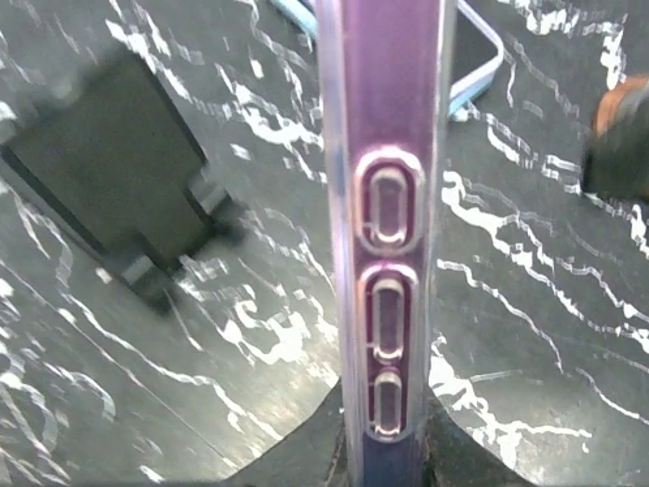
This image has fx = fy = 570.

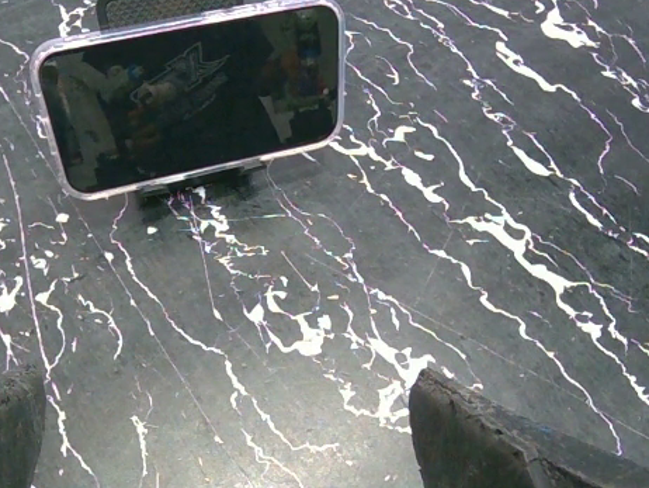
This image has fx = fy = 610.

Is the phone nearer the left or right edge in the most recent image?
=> left
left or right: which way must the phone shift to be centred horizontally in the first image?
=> left
